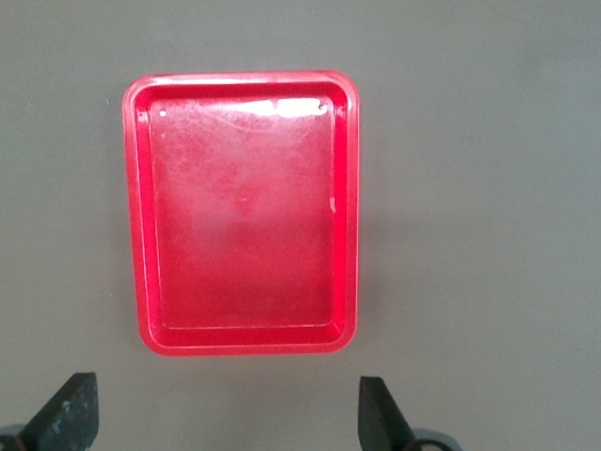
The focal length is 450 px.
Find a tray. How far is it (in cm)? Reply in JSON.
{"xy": [242, 216], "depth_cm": 54.4}
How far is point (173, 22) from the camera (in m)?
0.507
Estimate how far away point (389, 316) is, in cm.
56.8
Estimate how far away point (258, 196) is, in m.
0.540
